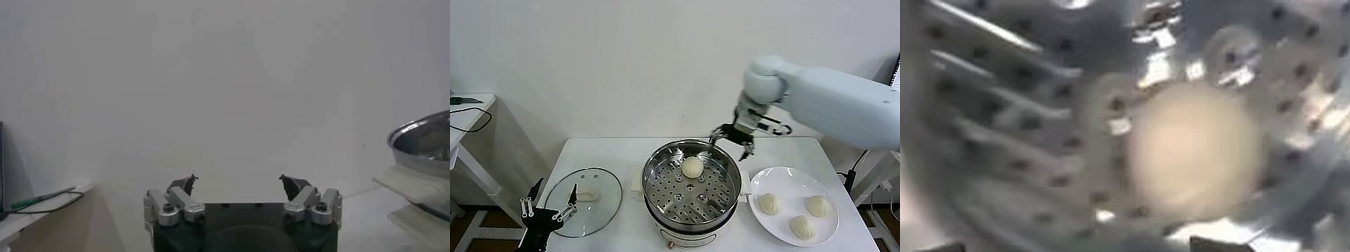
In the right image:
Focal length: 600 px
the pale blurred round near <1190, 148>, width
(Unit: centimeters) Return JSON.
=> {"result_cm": 7.0}
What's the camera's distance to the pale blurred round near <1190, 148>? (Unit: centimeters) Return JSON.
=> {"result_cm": 29.2}
